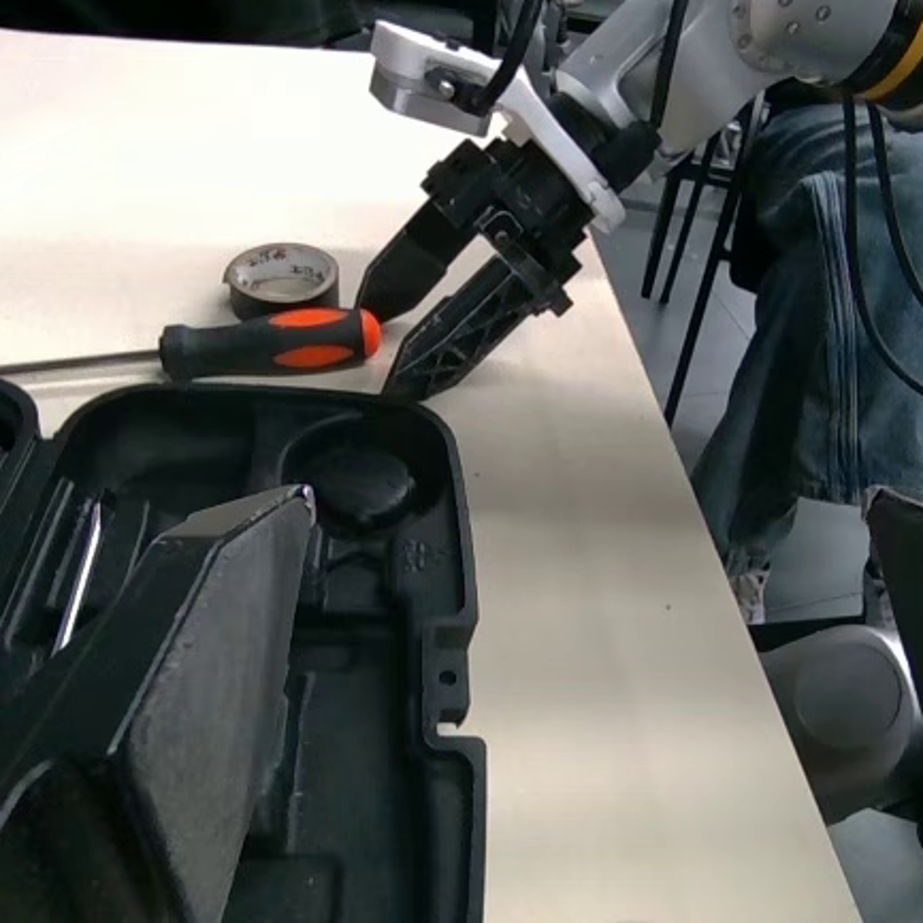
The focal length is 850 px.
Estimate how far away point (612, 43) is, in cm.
32.8
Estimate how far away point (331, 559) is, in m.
0.273
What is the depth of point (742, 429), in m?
0.983
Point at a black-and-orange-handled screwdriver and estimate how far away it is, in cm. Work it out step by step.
Position in the image: (308, 337)
Endpoints: (160, 358), (380, 330)
Size in pixels = sqrt((380 - 160)^2 + (358 - 330)^2) = 222 px
Real size: about 9.0 cm
Distance = focal length * real size / size in pixels = 850 * 9.0 / 222 = 34.5 cm
